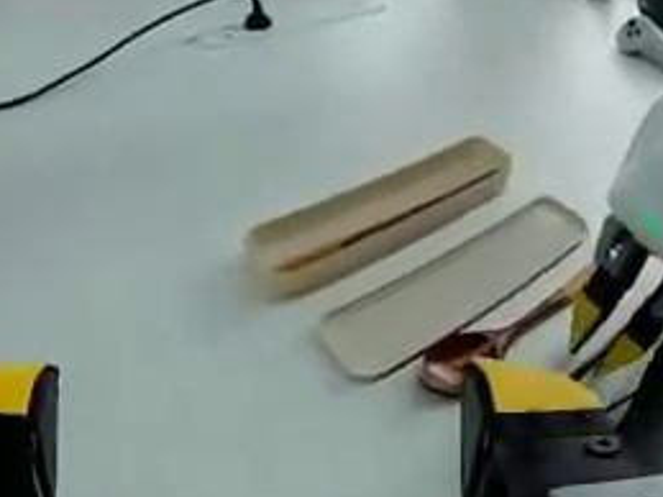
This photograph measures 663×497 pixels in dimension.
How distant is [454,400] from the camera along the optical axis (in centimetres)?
30.7

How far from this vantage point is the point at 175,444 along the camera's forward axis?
28.0 centimetres

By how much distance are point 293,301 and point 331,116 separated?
0.23 metres

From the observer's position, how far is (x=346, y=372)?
0.32 metres

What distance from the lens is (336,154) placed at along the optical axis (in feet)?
1.53

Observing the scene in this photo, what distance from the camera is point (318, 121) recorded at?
1.646ft

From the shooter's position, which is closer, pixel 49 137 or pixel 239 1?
pixel 49 137

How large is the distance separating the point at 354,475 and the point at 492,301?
0.497 feet

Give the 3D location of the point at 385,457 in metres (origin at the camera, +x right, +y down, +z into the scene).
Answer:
(0.030, 0.115, 0.282)

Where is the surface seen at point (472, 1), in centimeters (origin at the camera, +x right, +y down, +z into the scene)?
(22.3, -36.7, 75.1)

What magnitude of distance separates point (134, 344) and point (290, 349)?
9.7cm

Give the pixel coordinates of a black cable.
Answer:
(44, 83)

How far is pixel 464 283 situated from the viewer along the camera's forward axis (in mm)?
369

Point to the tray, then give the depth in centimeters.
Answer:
[377,213], 40.4 centimeters

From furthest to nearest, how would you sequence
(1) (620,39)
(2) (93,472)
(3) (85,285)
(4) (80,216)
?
(1) (620,39), (4) (80,216), (3) (85,285), (2) (93,472)

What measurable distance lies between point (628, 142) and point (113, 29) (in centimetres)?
65.4

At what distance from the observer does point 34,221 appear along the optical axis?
39.0 centimetres

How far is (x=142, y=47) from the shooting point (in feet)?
2.00

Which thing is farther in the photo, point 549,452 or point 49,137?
point 49,137
